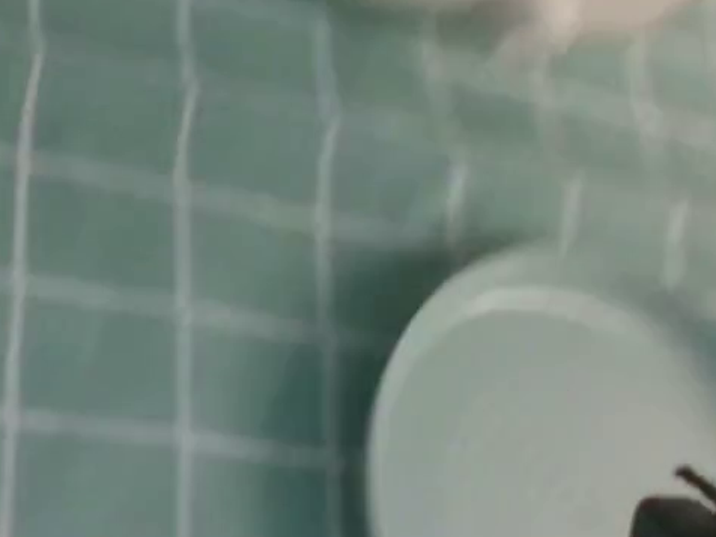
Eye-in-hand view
how far away is the round pale blue-green plate @ (x=515, y=432) from the camera in this shot
a) 236 mm
b) 753 mm
c) 422 mm
c) 422 mm
Depth estimate for the point at (x=339, y=197), please.
a) 410 mm
b) 259 mm
a) 410 mm
Please verify whether the lens is less than 780 mm from the point at (x=342, y=268).
a) No
b) Yes
b) Yes
